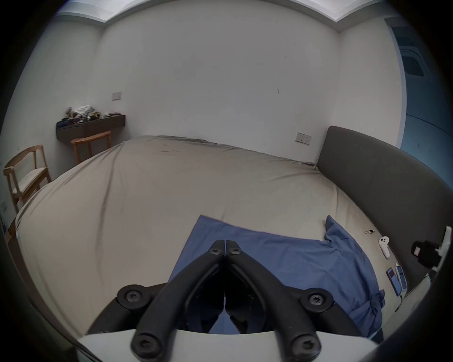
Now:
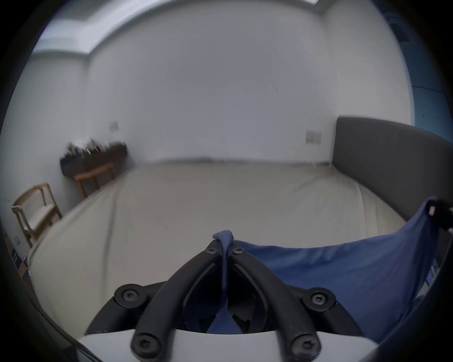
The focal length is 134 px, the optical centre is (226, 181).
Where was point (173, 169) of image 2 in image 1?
[168, 145]
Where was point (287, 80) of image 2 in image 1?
[290, 82]
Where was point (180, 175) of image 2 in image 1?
[175, 151]
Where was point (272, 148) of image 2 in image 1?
[264, 141]
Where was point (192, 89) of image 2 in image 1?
[200, 73]
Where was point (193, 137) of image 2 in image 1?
[192, 119]
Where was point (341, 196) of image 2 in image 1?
[318, 193]
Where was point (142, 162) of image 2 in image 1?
[139, 135]
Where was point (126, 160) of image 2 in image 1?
[123, 131]
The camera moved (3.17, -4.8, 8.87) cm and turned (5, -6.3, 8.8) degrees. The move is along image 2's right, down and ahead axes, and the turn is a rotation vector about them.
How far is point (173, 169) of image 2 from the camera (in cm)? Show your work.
Same point in image 1: (168, 145)
Lens distortion: too large to triangulate
Depth ≈ 106.9 cm
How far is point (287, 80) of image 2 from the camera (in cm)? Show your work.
Same point in image 1: (290, 82)
Lens distortion: too large to triangulate
Depth ≈ 88.7 cm
